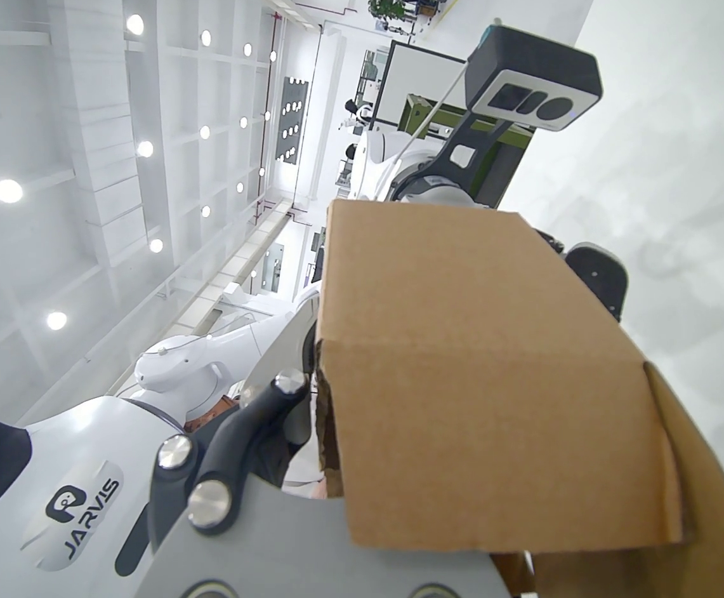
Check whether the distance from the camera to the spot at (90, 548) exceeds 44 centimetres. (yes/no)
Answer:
no
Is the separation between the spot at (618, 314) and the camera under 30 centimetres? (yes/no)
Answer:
yes
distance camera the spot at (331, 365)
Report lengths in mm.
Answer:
63 millimetres
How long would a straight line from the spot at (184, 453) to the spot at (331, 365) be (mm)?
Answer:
40 millimetres
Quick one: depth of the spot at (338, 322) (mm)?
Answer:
71 millimetres
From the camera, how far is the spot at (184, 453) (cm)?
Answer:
6 centimetres
